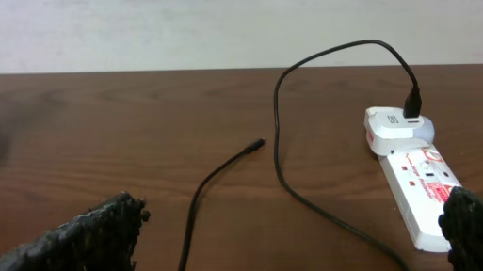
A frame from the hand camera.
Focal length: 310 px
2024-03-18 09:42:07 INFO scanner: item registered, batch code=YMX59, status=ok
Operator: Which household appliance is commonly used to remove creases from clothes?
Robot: An iron
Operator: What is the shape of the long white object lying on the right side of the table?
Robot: Rectangular
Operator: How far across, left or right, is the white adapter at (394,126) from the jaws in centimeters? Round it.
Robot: right by 12
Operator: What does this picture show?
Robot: A brown wooden table with black cables on it, one of them plugged into a white device beside a long white object with red markings, and dark gripper fingers at the edges.
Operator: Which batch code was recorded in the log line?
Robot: YMX59
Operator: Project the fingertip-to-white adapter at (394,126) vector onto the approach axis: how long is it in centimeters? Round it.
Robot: 22
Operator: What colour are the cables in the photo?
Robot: Black
